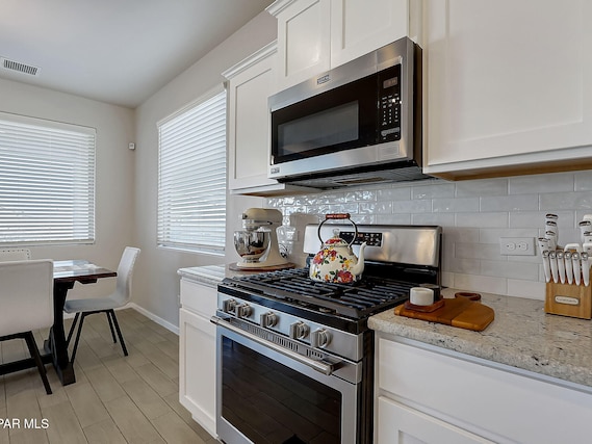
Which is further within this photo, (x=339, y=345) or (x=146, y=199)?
(x=146, y=199)

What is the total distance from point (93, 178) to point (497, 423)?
482 cm

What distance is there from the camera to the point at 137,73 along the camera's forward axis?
3.47 meters

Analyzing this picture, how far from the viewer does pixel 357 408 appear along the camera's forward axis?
3.20ft

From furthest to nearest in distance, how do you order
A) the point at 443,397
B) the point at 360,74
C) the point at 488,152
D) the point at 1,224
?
the point at 1,224
the point at 360,74
the point at 488,152
the point at 443,397

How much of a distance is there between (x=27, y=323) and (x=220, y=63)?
8.17ft

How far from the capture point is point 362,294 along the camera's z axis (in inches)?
46.7

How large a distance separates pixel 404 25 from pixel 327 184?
841 mm

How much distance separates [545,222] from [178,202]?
3.30 m

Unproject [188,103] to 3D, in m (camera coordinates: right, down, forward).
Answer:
(-1.09, -1.21, 3.35)

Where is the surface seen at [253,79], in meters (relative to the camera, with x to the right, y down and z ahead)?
(-0.26, -0.86, 1.97)

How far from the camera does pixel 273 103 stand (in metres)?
1.66

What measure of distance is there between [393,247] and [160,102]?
3.57 m

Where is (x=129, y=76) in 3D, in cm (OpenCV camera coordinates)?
(-178, -156, 354)

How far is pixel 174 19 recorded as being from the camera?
8.18ft

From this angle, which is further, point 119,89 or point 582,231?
point 119,89

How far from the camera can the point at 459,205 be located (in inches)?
53.1

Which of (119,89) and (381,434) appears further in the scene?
(119,89)

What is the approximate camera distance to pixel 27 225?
3.86 m

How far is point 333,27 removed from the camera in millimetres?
1393

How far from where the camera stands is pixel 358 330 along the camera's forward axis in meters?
0.96

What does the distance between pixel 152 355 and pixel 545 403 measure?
9.99 ft

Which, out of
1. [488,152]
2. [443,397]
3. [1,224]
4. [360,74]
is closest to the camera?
[443,397]
